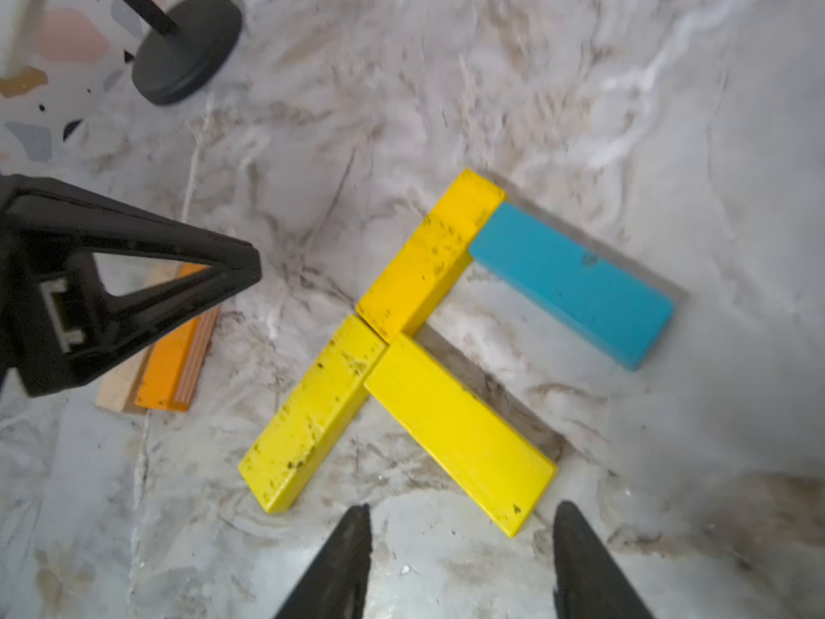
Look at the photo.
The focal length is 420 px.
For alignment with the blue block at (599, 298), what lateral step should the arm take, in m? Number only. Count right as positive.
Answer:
0.055
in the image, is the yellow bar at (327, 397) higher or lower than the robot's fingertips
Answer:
Higher
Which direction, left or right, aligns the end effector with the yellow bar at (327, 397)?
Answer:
left
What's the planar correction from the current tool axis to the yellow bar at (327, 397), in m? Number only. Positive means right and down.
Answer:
(-0.066, 0.046)
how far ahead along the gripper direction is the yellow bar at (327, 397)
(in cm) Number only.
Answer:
9.5
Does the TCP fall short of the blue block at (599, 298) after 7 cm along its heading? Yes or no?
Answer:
Yes
